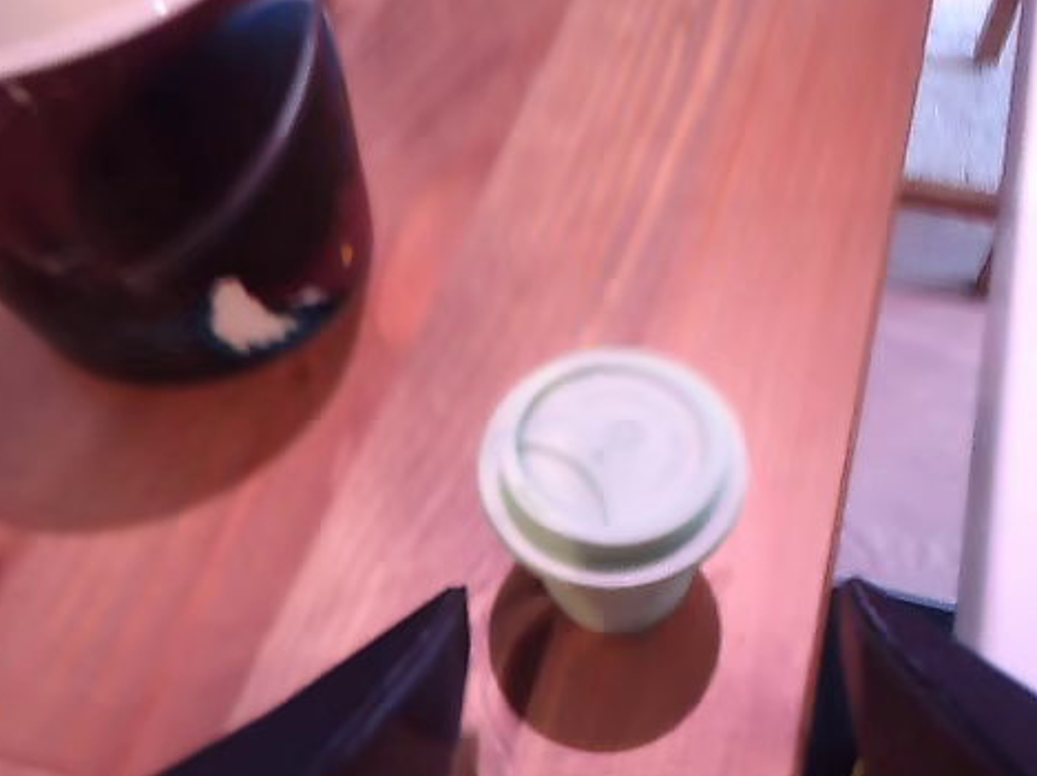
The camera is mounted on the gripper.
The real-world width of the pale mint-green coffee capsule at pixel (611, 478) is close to 1.4 inches.
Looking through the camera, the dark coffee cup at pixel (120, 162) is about 5.4 inches away.
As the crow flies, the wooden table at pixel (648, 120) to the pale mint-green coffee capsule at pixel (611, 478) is 4.7 inches.
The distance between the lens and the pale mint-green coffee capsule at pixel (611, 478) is 5.1 inches.
